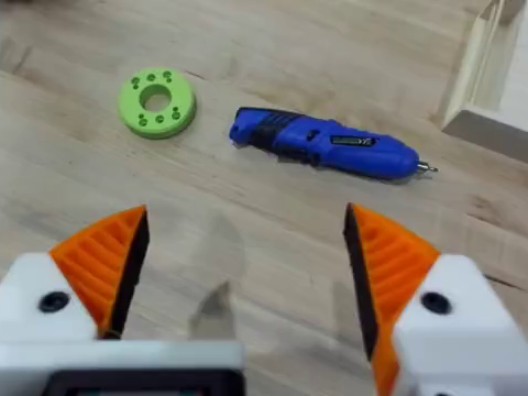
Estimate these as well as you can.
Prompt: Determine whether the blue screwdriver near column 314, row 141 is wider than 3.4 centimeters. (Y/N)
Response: Y

